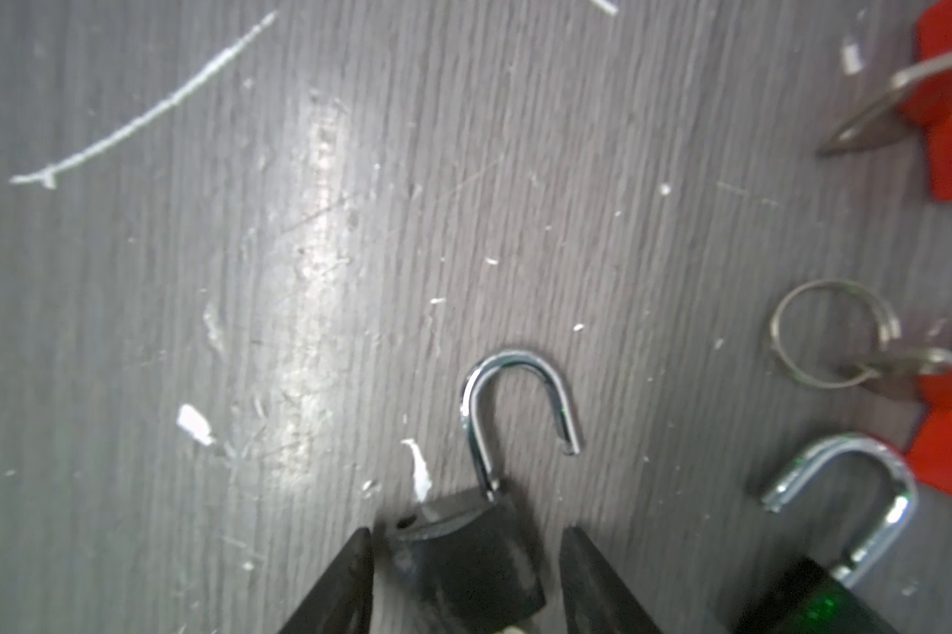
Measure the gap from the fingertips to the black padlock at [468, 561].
8 mm.

